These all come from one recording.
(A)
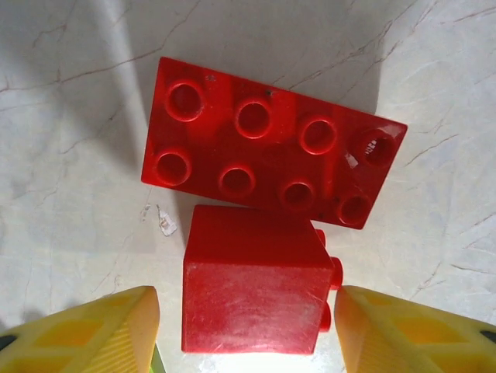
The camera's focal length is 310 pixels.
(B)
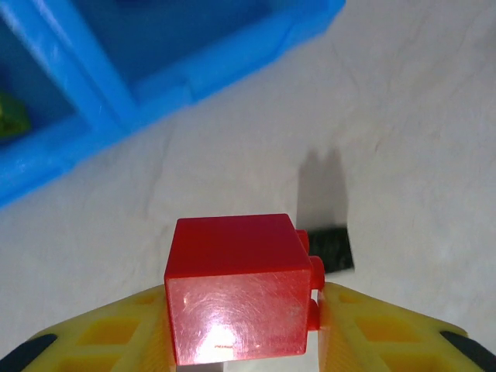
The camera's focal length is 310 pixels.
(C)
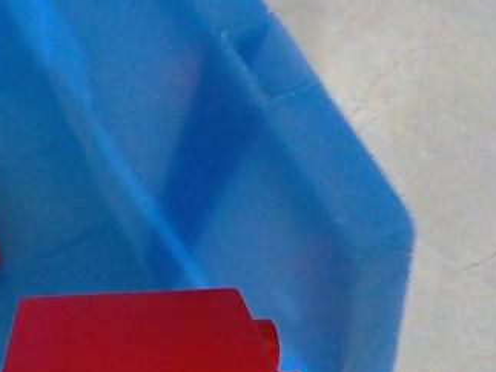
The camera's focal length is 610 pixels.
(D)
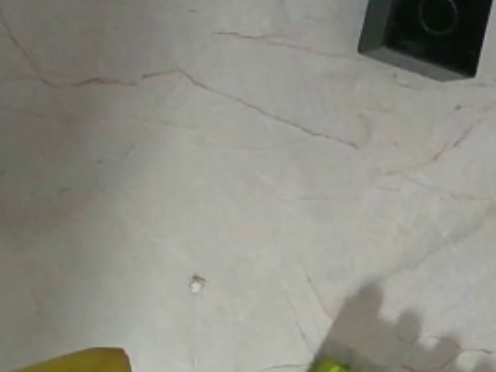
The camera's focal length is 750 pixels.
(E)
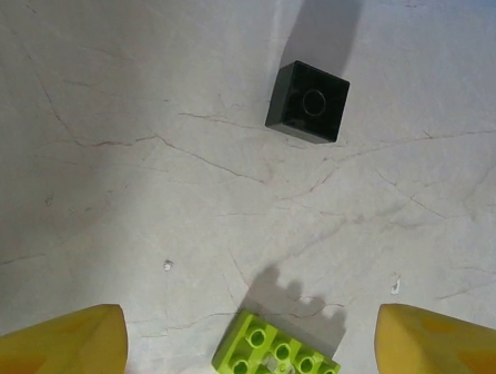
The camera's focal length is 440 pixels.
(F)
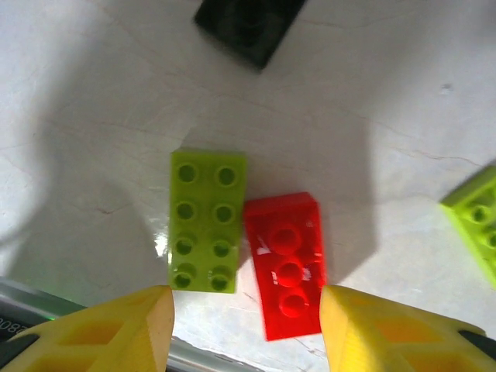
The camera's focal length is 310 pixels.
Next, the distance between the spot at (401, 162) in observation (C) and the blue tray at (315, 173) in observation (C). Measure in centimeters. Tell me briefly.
They're about 14.7cm apart.

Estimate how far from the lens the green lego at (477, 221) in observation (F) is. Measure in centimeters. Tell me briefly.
Estimated at 14.0cm.

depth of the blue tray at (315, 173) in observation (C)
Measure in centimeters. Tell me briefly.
It's about 8.6cm away.

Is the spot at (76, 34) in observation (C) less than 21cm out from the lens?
yes

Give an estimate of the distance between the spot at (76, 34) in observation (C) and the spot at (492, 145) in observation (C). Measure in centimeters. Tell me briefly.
I'd say 15.7cm.

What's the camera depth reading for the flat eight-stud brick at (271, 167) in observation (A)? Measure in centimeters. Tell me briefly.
Roughly 7.8cm.

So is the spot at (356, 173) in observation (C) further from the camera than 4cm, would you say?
yes

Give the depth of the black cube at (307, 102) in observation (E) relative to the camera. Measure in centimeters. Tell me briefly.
I'd say 20.8cm.

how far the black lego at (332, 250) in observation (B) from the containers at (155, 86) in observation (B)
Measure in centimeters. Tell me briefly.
About 15.2cm, straight-line.

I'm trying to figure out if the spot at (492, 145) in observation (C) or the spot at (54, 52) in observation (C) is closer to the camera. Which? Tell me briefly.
The spot at (54, 52) in observation (C), I think.

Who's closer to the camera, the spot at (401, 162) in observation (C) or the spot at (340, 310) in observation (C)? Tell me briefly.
Should be the spot at (340, 310) in observation (C).

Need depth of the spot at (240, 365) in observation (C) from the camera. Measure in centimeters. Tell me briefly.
Maybe 8.3cm.

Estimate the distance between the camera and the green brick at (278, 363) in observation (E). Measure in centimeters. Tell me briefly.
It's roughly 22.2cm from the lens.

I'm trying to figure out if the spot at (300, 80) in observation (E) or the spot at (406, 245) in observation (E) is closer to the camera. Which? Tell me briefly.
Closer: the spot at (300, 80) in observation (E)

